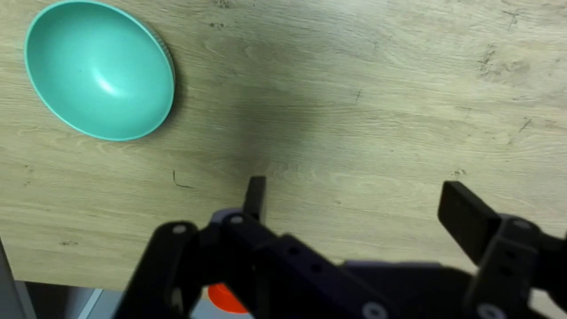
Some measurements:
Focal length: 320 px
is the surface at (170, 224) more distant from the lens than the surface at (431, 13)
Write 1 for yes and 0 for no.
0
Please compare the surface at (531, 110) and the surface at (1, 276) and say which is nearer to the camera. Answer in a sentence.
Between the surface at (531, 110) and the surface at (1, 276), the lens is nearest to the surface at (531, 110).
please estimate depth for the surface at (155, 80)
In centimetres, please. Answer in a sentence.
The image puts the surface at (155, 80) at a depth of 41.4 cm.
I'd like the distance from the camera to the surface at (550, 43). In centimetres, please. Answer in a sentence.
The depth of the surface at (550, 43) is 40.1 cm.
